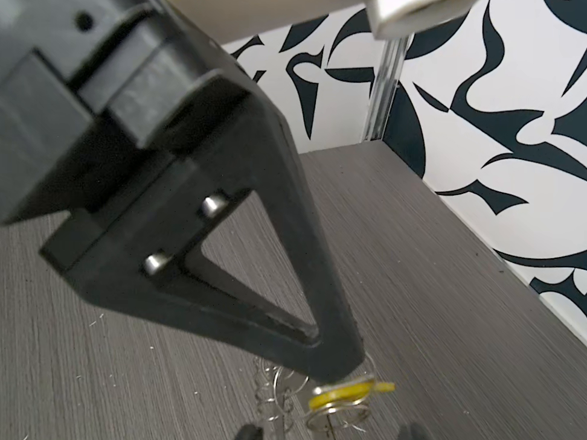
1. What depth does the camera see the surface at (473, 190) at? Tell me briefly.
The surface at (473, 190) sits about 26.0 inches away.
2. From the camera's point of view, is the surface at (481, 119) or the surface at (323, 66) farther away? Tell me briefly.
The surface at (323, 66) is the more distant one.
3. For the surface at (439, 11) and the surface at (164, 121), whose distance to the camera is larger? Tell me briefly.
The surface at (439, 11) is deeper.
